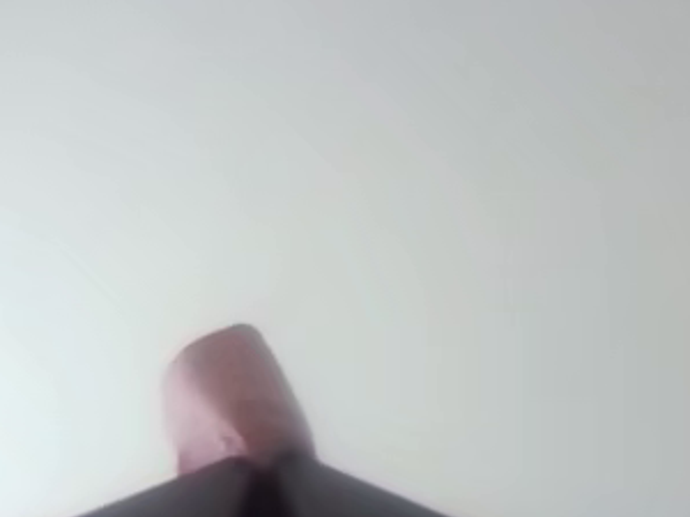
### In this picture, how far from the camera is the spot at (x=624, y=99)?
58.8 cm

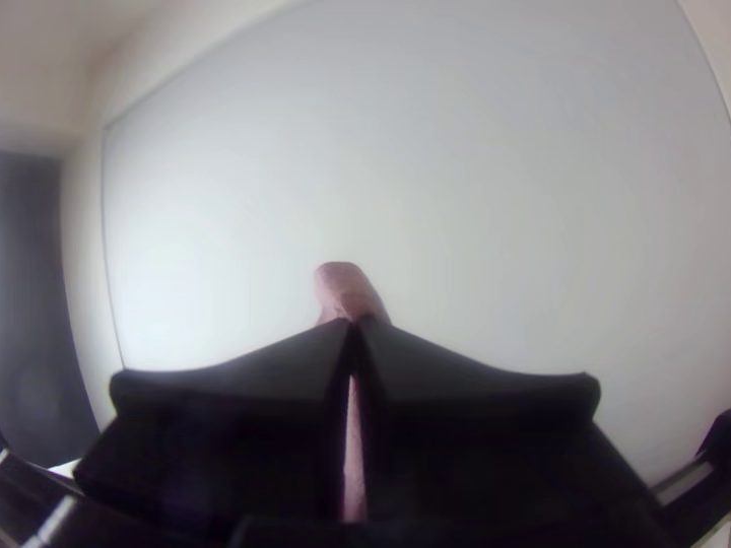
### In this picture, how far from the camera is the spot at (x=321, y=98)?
65.9 cm

